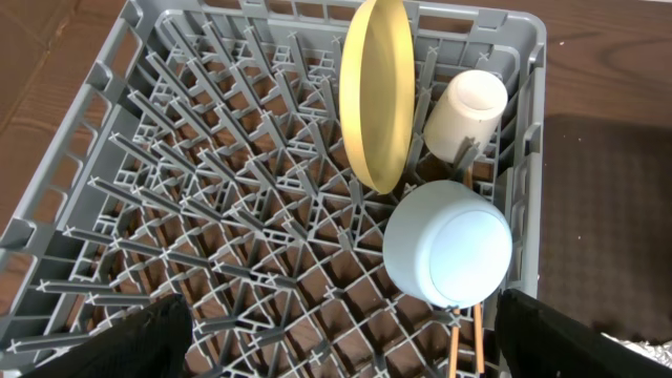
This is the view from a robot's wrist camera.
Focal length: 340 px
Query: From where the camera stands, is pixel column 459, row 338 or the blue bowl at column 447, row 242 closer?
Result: blue bowl at column 447, row 242
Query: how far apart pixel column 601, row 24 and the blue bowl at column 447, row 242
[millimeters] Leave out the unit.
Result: 420
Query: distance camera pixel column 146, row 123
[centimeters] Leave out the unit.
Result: 45.9
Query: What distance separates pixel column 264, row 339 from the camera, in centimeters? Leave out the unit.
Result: 34.8
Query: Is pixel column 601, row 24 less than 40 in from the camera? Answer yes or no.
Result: yes
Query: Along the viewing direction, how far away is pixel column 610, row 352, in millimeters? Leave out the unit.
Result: 60
